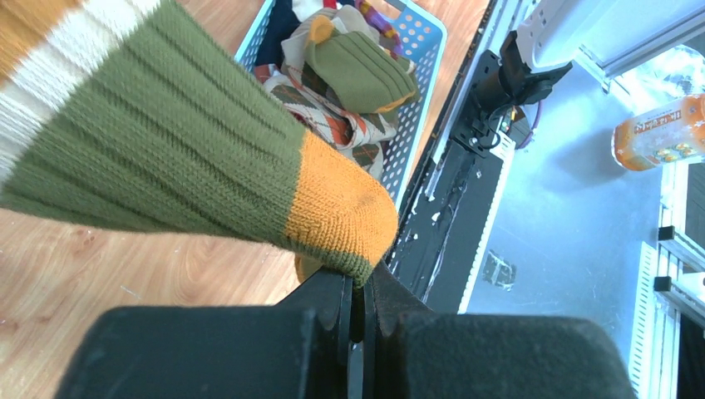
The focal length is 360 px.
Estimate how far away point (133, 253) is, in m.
0.346
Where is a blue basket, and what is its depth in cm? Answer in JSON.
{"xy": [419, 28], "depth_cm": 47.8}
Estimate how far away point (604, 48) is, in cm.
73.3
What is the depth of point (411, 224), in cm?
48.3
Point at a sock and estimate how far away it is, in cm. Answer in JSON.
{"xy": [153, 145], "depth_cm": 8.2}
